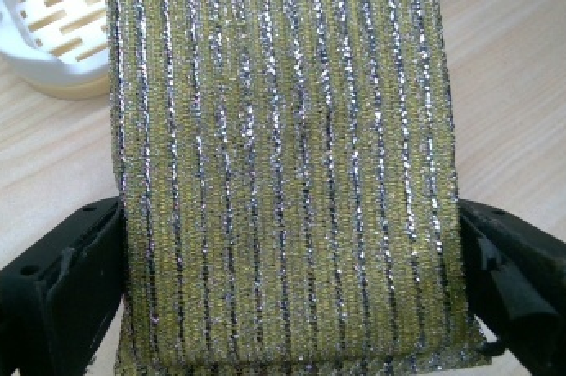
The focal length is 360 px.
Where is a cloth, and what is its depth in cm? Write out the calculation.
Location: (282, 115)
Endpoints: (122, 194), (456, 187)
Size in the image = √((456 - 122)² + (194 - 187)²) = 334 px
Real size ≈ 7.7 cm
Depth = focal length × real size / size in the image = 360 × 7.7 / 334 = 8.3 cm
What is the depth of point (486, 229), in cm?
7.5
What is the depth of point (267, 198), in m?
0.081
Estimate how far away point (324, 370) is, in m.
0.081
